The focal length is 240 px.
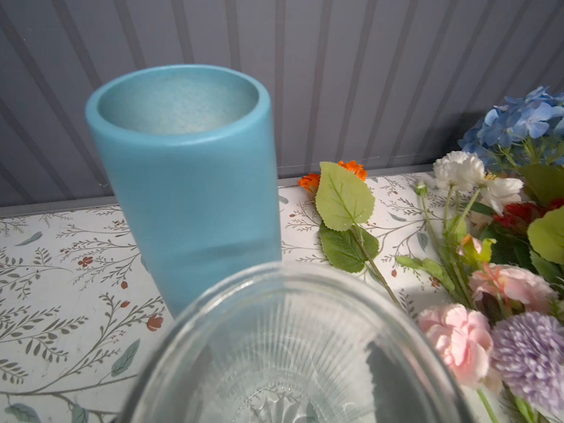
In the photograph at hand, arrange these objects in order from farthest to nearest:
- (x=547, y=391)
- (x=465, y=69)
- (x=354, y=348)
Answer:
(x=465, y=69), (x=547, y=391), (x=354, y=348)

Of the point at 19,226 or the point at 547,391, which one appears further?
the point at 19,226

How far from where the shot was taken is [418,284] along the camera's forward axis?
0.284 m

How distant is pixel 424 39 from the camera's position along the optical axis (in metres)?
0.326

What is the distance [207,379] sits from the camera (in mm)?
81

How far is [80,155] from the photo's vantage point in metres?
0.349

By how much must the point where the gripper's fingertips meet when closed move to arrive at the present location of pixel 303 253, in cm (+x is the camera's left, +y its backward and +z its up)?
(-2.8, -21.7, -0.1)

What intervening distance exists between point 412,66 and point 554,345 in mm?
343

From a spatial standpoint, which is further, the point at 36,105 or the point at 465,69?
the point at 465,69

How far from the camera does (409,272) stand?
29.4 cm

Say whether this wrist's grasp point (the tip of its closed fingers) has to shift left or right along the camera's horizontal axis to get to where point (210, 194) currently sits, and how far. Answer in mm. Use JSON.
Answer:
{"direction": "left", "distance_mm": 28}

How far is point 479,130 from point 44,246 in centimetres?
61.6

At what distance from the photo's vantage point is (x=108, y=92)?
0.324 ft

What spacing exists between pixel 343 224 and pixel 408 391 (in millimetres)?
257

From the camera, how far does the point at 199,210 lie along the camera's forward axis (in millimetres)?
94

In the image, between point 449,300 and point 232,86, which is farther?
point 449,300

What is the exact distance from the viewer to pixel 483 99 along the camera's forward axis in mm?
407

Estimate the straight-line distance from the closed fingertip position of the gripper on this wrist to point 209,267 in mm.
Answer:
50

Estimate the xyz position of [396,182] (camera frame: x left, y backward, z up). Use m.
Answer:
(-0.199, -0.409, 0.047)

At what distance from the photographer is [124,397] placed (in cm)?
20.7

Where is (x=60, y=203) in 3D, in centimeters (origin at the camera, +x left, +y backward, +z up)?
(35.0, -38.0, 1.2)

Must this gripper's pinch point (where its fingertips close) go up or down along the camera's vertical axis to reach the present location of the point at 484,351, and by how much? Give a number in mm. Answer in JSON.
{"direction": "down", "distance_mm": 53}

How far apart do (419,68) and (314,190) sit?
0.237m

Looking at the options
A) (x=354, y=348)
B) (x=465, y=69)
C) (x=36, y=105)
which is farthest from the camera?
(x=465, y=69)

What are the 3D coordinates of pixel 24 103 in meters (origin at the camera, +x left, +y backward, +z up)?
(0.314, -0.295, 0.123)

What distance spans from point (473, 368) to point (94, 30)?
47.0cm

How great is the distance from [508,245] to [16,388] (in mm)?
521
